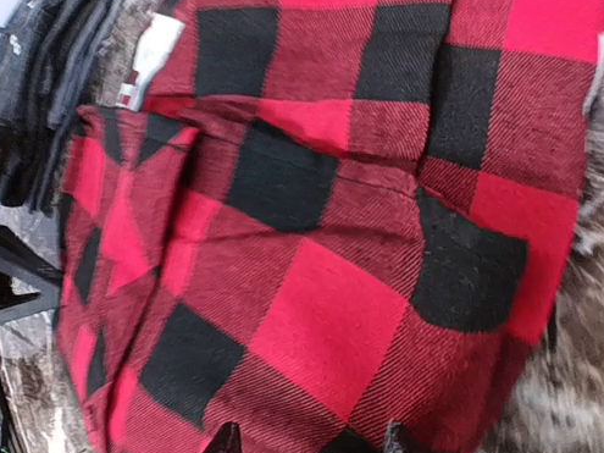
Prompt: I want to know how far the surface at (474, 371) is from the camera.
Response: Approx. 9.4 cm

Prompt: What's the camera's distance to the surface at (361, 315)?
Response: Approx. 10.9 cm

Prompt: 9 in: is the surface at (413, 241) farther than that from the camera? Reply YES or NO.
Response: NO

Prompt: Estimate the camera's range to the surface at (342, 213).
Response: Approx. 12.6 cm

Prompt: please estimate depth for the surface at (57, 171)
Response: Approx. 33.1 cm

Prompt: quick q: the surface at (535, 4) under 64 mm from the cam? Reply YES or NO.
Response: NO

